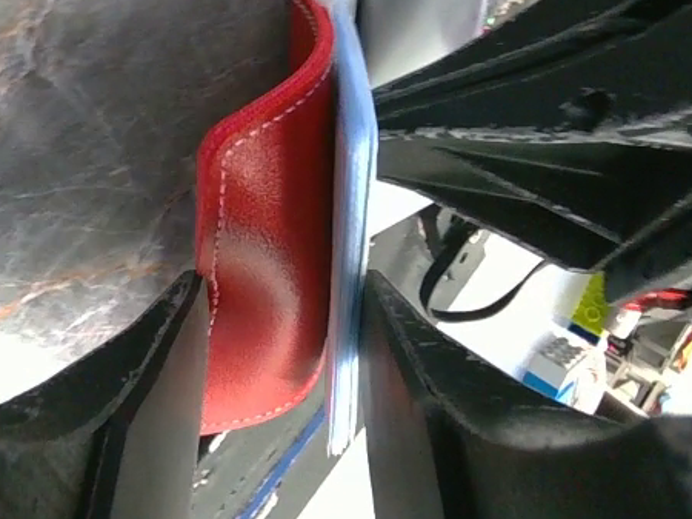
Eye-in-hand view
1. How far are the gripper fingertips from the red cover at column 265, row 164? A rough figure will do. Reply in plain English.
The distance separating the red cover at column 265, row 164 from the fingertips is 4cm.
